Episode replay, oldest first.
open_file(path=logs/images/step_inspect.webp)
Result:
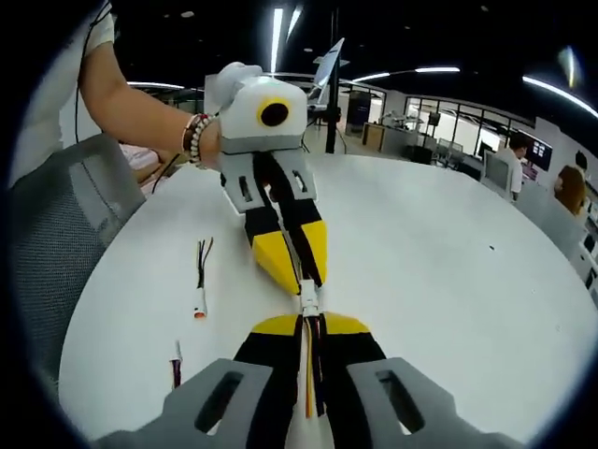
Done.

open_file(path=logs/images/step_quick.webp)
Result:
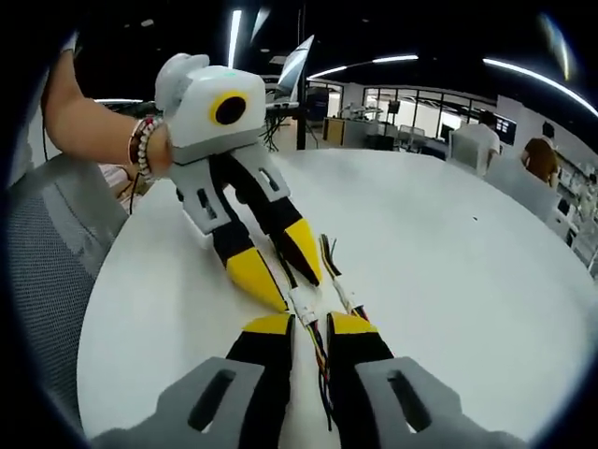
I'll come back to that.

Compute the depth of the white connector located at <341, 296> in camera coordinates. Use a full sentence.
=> From where the picture was taken, the white connector located at <341, 296> is about 150 millimeters away.
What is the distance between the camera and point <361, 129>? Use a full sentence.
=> The scene depth at point <361, 129> is 4477 millimeters.
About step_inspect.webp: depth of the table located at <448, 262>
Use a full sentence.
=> The camera sees the table located at <448, 262> at a depth of 199 millimeters.
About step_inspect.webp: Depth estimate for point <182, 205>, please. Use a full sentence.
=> From where the picture was taken, point <182, 205> is about 273 millimeters away.
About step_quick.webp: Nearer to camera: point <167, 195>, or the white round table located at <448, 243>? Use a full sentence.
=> Looking at point <167, 195> and the white round table located at <448, 243>, the camera sits closer to the white round table located at <448, 243>.
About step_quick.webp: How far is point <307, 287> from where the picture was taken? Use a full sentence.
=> In camera coordinates, point <307, 287> has a depth of 158 millimeters.
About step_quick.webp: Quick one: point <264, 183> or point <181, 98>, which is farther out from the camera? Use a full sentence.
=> Depth comparison of point <181, 98> and point <264, 183>: the farther is point <264, 183>.
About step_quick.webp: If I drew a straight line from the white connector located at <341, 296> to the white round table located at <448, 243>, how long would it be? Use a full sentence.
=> A string stretched from the white connector located at <341, 296> to the white round table located at <448, 243> would measure 179 millimeters.
